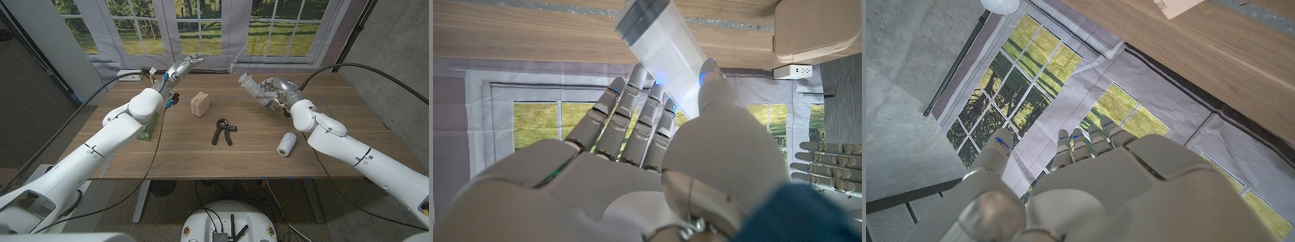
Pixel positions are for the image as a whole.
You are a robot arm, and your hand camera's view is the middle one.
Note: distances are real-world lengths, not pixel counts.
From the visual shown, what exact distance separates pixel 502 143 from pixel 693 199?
2.034 ft

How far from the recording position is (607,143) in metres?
0.10

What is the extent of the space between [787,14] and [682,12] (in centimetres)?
18.3

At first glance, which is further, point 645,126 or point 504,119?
point 504,119

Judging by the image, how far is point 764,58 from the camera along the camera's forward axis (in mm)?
557

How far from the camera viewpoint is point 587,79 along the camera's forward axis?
1.666 ft

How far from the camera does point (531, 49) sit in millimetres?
398

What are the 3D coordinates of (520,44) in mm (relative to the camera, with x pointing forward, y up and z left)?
(364, 185, 315)

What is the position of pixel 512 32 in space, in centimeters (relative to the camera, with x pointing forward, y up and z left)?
(32.2, 18.4, 29.6)

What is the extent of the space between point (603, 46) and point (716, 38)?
30.2 centimetres

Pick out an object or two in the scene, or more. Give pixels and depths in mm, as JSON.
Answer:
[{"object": "syringe barrel", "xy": [663, 46], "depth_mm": 109}]

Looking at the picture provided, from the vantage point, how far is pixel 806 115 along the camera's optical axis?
0.73m

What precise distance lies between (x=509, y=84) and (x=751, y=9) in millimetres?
659

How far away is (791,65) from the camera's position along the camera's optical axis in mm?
649

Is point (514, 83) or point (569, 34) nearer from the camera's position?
point (569, 34)

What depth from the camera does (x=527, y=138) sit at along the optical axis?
469mm

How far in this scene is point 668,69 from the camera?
4.70 inches

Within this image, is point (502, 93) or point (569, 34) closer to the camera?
point (569, 34)
